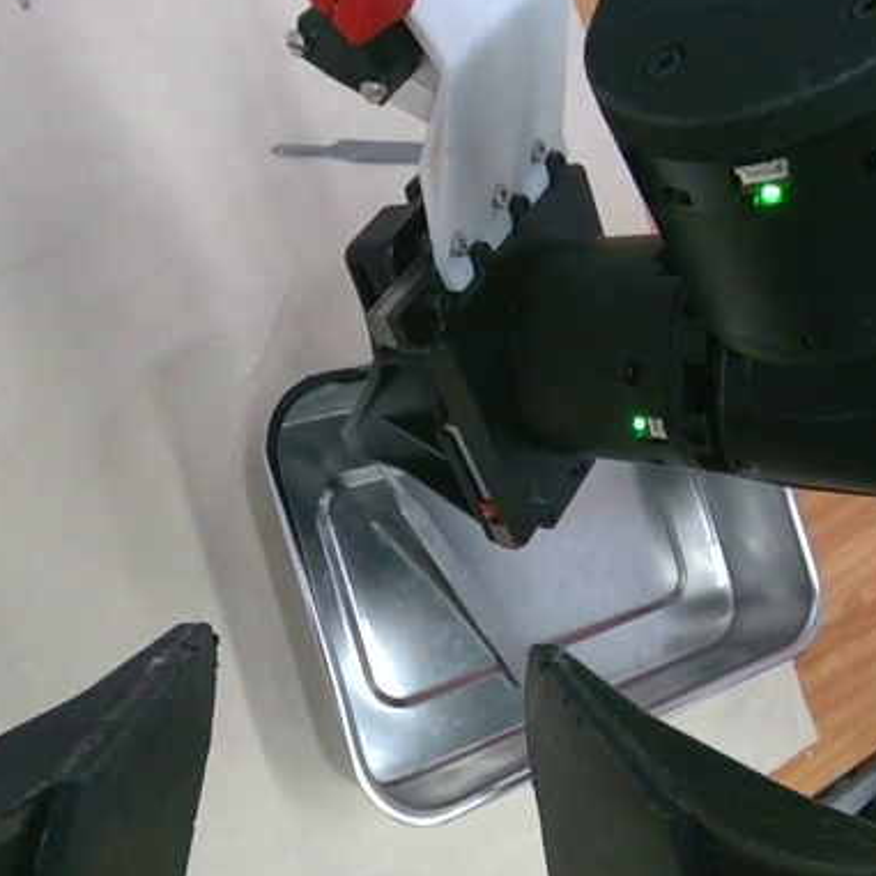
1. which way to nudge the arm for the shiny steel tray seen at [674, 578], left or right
Right.
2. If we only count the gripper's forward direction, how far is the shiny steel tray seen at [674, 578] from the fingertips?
Approximately 17.8 cm.
